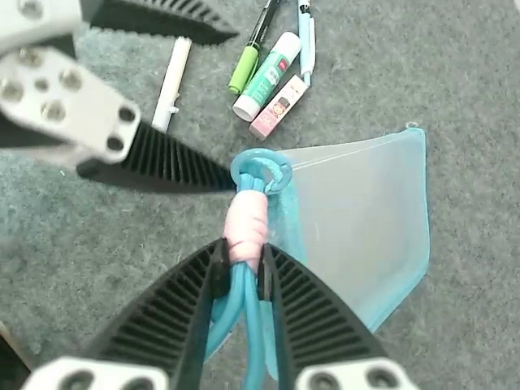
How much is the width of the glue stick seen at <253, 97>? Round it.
2 cm
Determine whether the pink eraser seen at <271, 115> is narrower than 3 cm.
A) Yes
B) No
A
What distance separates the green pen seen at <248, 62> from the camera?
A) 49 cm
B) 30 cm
B
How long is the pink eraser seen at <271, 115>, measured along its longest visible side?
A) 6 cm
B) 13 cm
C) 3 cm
A
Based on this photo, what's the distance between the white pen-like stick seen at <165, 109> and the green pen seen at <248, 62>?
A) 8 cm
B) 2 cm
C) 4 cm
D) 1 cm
A
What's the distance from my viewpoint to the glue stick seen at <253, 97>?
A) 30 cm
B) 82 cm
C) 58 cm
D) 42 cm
A
